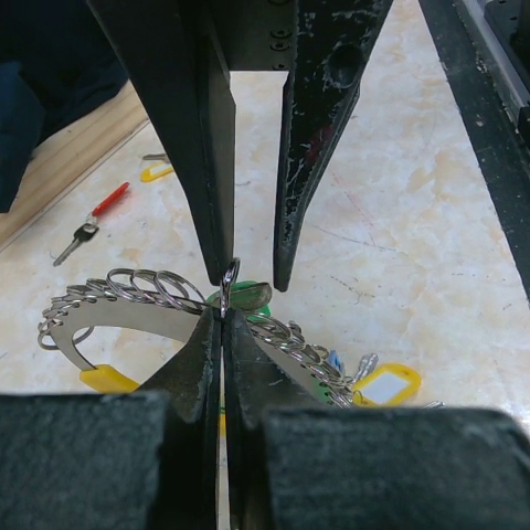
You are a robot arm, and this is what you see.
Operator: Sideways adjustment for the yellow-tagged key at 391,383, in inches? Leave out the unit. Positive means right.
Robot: 3.4
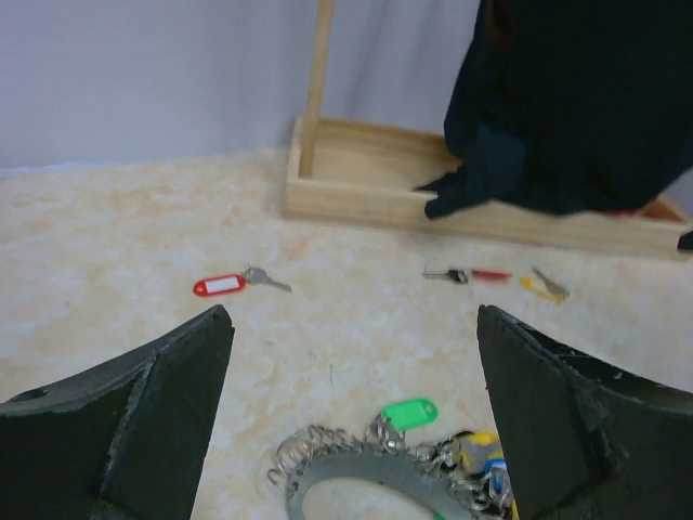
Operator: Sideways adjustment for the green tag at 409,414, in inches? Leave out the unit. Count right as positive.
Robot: 1.7
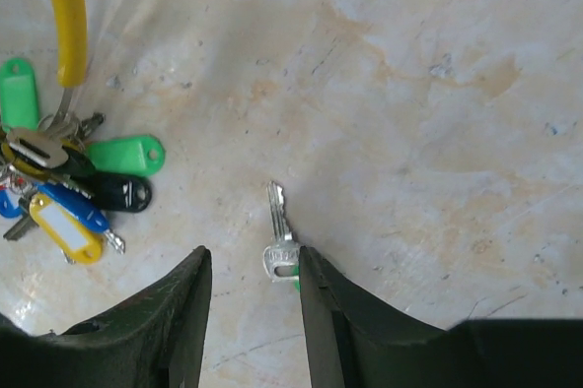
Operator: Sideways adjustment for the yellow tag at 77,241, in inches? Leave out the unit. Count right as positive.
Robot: -4.1
